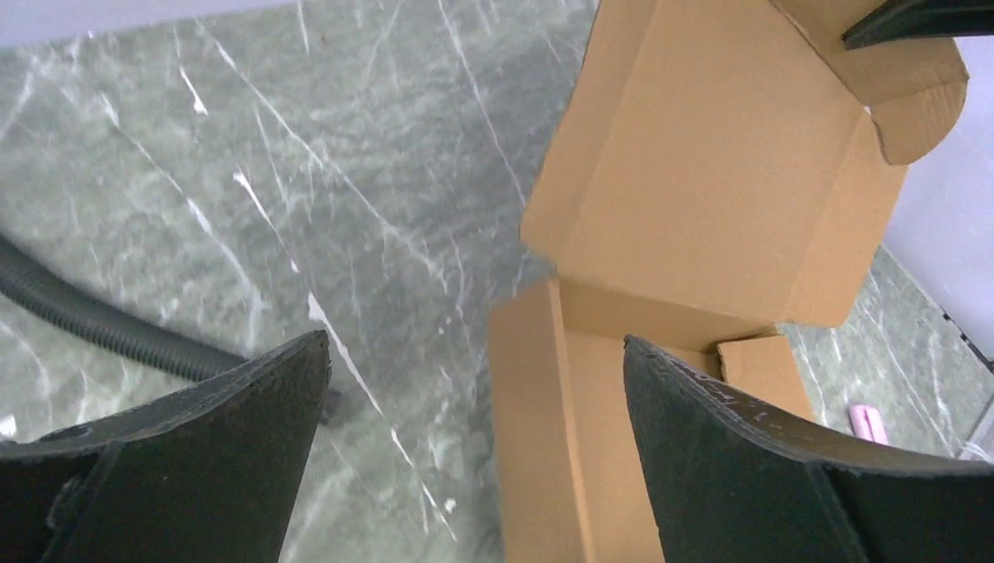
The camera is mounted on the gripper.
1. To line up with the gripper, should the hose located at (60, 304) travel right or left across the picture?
right
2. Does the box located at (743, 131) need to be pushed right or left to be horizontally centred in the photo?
left
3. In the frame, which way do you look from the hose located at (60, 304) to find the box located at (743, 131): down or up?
up
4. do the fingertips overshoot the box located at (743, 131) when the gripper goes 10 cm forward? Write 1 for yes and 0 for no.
0
